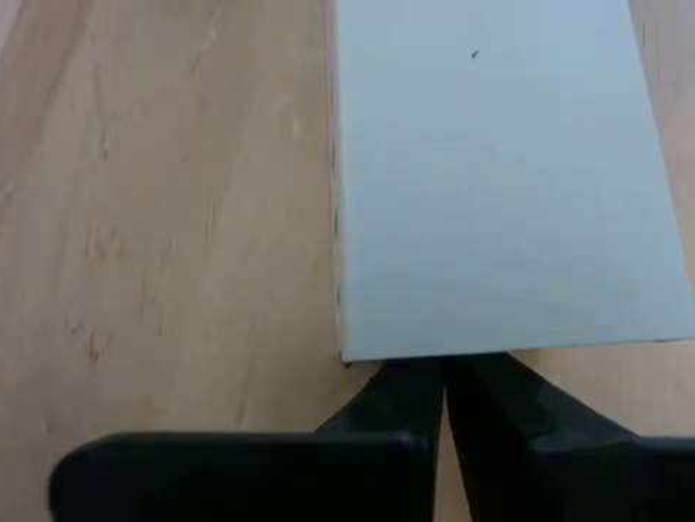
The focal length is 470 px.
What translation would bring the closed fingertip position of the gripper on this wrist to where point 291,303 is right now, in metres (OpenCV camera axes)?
(-0.032, -0.011, -0.005)

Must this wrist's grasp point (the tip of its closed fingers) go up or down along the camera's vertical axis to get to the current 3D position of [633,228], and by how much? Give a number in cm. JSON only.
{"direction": "up", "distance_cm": 2.7}

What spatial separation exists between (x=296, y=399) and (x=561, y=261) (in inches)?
2.45

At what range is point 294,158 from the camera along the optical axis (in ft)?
0.363

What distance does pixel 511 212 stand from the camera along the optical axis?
0.097 m

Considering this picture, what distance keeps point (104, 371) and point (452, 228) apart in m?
0.076

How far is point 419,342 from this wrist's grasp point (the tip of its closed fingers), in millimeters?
19

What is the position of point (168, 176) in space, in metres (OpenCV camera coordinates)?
(-0.039, -0.019, 0.108)

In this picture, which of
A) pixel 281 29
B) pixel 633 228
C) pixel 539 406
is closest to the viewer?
pixel 539 406

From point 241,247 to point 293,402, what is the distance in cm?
3.5

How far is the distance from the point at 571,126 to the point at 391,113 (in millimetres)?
40

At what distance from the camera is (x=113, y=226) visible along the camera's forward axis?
105 mm

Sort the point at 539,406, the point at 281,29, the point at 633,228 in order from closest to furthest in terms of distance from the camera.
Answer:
the point at 539,406
the point at 633,228
the point at 281,29

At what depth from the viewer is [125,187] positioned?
107 mm

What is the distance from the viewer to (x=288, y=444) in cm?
3.4

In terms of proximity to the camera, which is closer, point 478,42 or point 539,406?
point 539,406

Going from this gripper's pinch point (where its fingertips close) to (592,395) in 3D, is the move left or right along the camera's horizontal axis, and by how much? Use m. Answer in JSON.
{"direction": "right", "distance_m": 0.036}

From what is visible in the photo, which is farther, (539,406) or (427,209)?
(427,209)

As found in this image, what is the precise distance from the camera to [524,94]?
0.102 meters

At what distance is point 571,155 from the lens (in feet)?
0.324

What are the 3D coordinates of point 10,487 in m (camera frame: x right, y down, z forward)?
(-0.063, 0.043, 0.093)

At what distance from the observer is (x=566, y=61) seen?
0.104 m

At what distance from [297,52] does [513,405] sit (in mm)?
96

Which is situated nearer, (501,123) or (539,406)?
(539,406)

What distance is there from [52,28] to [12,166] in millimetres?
34

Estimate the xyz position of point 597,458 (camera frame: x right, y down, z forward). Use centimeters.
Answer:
(2.0, 1.6, 3.6)

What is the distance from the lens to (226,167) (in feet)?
0.359
